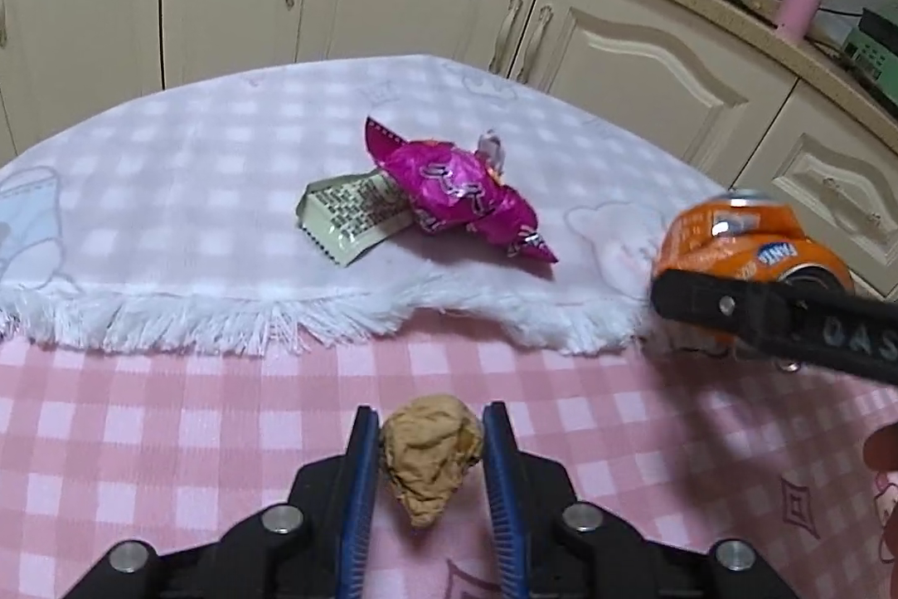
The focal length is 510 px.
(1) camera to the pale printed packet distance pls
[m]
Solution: Somewhere near 0.193 meters.
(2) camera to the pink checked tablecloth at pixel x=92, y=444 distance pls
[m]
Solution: Somewhere near 0.121 meters.
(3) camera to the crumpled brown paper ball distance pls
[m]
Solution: Somewhere near 0.114 meters.
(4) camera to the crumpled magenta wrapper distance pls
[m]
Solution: Somewhere near 0.182 meters.
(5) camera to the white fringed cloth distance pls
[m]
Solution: Somewhere near 0.195 meters.
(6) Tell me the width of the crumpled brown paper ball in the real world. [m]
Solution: I'd estimate 0.024 meters.
